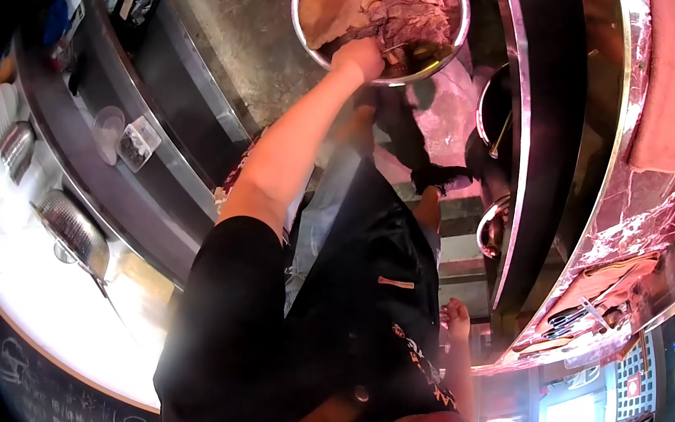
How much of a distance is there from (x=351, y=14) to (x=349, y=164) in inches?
13.86

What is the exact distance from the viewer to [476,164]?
38.87 inches

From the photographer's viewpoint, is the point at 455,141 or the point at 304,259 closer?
the point at 304,259

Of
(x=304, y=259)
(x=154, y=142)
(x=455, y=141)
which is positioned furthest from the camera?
(x=455, y=141)

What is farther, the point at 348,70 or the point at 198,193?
the point at 198,193

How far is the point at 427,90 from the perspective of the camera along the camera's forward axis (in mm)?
860

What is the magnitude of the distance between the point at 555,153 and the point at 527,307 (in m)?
0.330

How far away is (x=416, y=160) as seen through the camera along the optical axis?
1096 mm

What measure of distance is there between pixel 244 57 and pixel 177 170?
52.3 centimetres

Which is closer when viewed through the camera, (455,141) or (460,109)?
(460,109)

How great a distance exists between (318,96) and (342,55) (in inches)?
4.32

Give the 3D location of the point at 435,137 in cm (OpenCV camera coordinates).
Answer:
(40.2, -30.9, 97.2)

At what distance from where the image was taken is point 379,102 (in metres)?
0.956

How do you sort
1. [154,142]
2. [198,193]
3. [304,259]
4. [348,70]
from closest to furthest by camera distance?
[348,70]
[304,259]
[154,142]
[198,193]

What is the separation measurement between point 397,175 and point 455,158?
297mm

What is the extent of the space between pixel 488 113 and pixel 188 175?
95.0 centimetres

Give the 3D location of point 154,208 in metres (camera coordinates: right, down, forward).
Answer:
(-0.749, -0.015, 0.848)

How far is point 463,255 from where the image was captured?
149.6 cm

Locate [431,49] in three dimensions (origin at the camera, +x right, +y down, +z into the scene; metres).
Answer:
(0.208, -0.375, 0.474)

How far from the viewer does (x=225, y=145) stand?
1.065 m

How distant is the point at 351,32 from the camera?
0.465 m

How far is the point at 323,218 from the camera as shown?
50.6 cm

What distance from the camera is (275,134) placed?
12.69 inches
